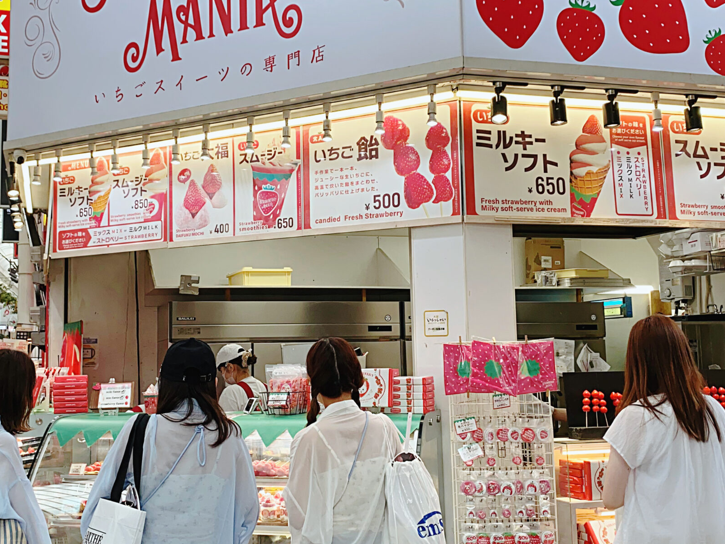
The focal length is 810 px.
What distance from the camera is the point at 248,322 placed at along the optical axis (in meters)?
7.81

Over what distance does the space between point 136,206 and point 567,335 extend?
14.4ft

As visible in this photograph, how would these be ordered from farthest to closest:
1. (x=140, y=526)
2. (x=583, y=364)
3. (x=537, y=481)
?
(x=583, y=364) > (x=537, y=481) > (x=140, y=526)

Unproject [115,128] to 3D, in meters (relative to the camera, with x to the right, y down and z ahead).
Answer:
(-1.58, -0.92, 5.16)

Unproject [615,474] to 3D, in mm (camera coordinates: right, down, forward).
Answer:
(1021, 817, 3326)

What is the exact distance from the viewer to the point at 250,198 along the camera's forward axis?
521 cm

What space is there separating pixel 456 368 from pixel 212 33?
255 centimetres

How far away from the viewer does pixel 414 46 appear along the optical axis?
14.5 ft

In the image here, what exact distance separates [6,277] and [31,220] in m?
39.8

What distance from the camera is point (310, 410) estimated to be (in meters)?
3.99

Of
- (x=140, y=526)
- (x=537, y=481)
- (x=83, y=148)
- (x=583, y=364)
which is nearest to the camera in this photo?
(x=140, y=526)

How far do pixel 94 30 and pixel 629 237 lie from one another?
216 inches

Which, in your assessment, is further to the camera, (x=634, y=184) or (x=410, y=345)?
(x=410, y=345)

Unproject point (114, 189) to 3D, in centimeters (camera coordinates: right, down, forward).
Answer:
(-174, -58, 566)

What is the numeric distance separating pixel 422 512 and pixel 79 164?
3.73 metres

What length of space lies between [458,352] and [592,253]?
185 inches

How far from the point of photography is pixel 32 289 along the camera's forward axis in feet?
34.5

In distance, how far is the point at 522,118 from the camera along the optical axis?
486cm

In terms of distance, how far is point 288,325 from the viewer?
25.7ft

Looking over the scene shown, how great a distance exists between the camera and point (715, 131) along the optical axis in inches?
205

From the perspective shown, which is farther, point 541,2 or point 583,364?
point 583,364

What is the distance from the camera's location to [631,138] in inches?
198
